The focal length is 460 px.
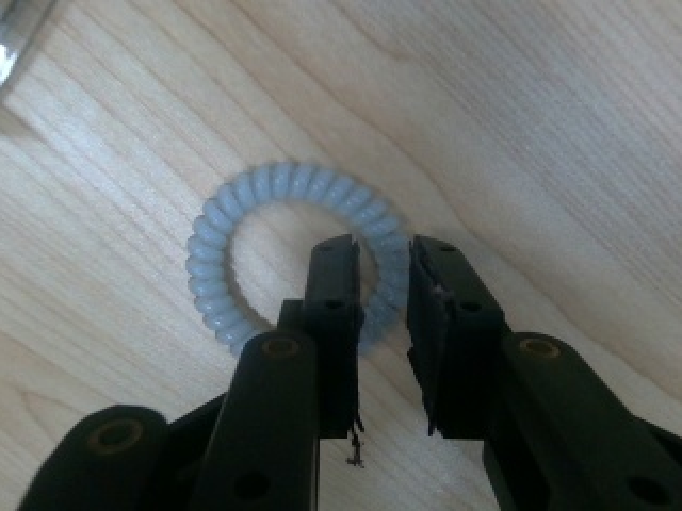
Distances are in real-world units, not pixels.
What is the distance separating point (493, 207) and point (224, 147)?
67 mm

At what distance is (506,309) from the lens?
121 millimetres

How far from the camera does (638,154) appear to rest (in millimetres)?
114

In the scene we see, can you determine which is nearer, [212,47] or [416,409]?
[212,47]

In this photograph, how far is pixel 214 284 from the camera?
115mm

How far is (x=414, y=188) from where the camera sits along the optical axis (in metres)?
0.114

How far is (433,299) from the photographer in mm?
79

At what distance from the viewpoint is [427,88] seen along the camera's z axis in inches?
4.30

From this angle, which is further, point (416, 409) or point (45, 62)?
point (416, 409)

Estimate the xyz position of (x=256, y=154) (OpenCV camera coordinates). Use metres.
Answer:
(-0.020, -0.024, 0.111)

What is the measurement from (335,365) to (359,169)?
5.4cm

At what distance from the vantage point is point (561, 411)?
0.057m

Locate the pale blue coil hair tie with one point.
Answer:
(237, 228)

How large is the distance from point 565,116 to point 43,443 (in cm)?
16.1

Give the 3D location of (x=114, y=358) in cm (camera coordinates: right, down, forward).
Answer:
(-6.0, 2.7, 12.1)

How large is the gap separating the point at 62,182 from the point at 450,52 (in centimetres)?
9.8

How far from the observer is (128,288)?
117mm
